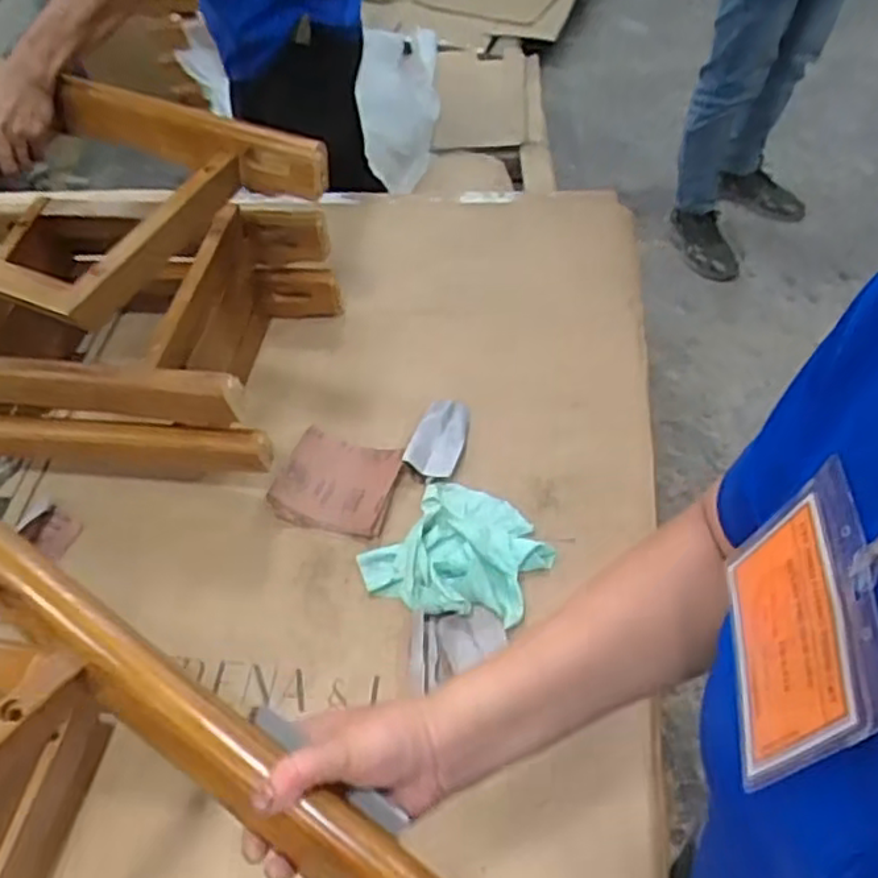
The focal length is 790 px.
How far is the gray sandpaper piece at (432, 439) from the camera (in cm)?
95.7
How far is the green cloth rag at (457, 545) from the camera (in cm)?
85.6
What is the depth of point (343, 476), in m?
0.916
